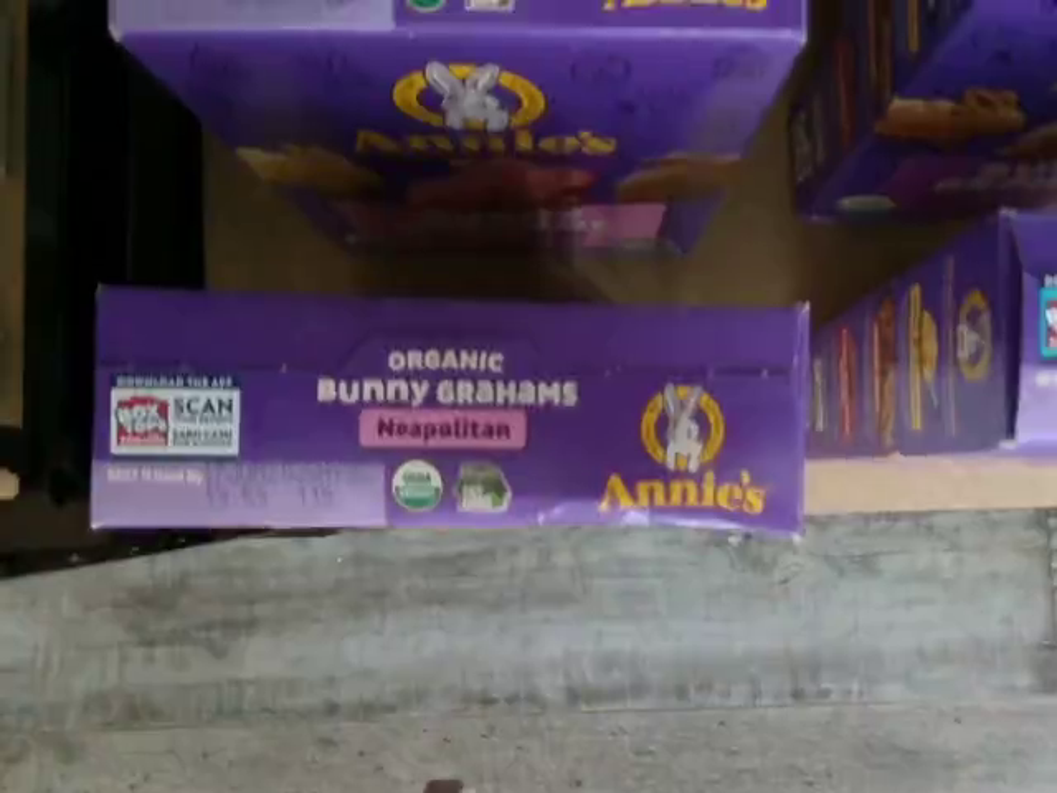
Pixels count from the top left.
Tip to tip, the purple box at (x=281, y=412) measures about 136 mm.
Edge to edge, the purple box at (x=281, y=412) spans 43 mm.
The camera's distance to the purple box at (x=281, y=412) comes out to 191 mm.
